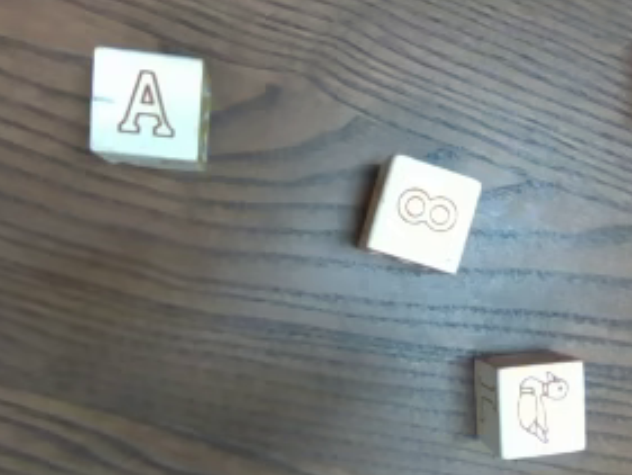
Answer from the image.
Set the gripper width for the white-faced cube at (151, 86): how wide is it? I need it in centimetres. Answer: roughly 3.2 cm
